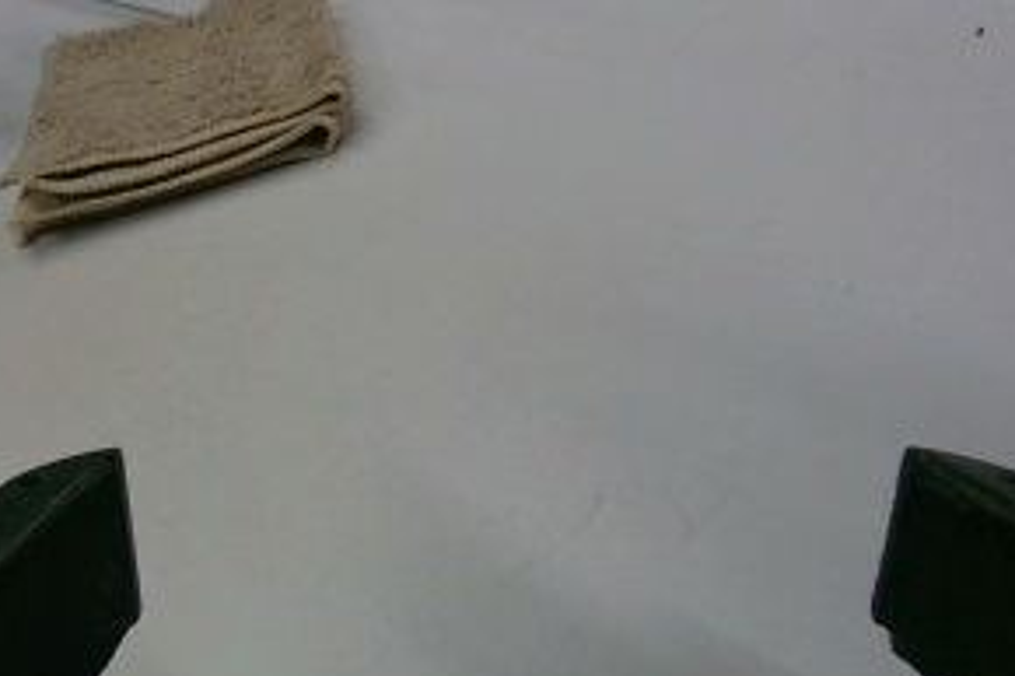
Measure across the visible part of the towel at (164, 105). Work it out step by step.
Physical size ≈ 12.8 cm
Opposite edges: (23, 147), (341, 53)
Apparent size = √((341 − 23)² + (147 − 53)²) = 332 px
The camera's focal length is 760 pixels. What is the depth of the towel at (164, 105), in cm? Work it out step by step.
Distance = focal length × physical size ÷ apparent size = 760 × 12.8 ÷ 332 = 29.3 cm
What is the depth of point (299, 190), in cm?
25.6
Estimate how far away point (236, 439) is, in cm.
19.0
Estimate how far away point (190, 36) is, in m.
0.323
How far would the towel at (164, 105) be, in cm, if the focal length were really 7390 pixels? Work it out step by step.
Distance = focal length × physical size ÷ apparent size = 7390 × 12.8 ÷ 332 = 284.9 cm
